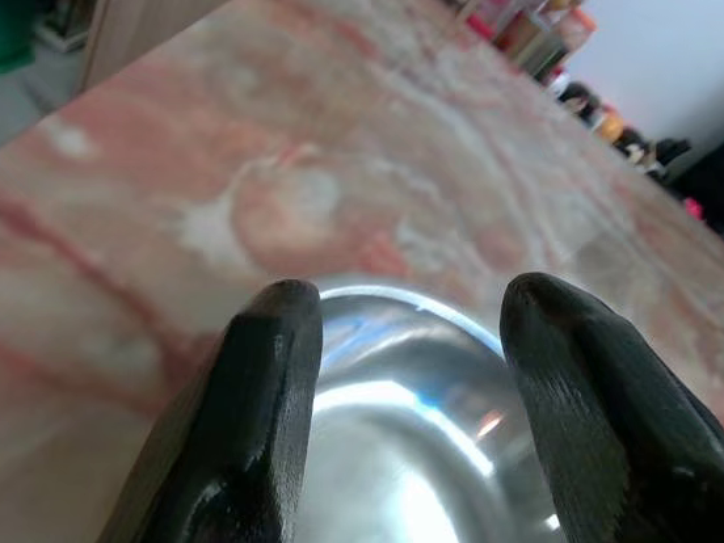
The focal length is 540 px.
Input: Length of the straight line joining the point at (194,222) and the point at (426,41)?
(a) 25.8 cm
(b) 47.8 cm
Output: (b)
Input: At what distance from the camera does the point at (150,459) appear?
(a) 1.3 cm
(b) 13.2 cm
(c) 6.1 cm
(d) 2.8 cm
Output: (c)
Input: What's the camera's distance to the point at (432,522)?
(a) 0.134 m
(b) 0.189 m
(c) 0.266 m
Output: (b)
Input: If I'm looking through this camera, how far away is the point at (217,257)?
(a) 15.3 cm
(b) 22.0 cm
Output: (b)
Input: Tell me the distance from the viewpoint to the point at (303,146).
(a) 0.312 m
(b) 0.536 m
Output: (a)
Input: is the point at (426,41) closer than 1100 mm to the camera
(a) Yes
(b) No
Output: (a)
